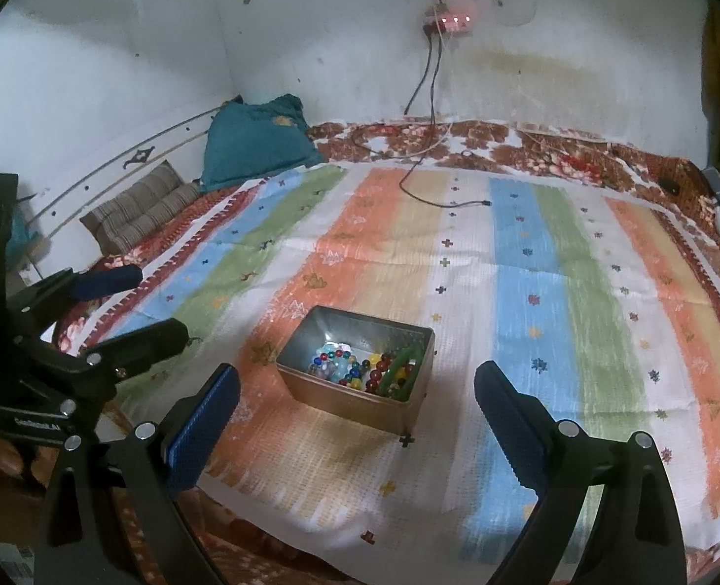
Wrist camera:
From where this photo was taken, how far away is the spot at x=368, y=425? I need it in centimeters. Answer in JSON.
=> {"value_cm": 28.7}
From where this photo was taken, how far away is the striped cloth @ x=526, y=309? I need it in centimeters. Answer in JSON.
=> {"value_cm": 37.2}
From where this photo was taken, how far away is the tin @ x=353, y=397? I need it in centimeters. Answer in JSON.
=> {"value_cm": 25.7}
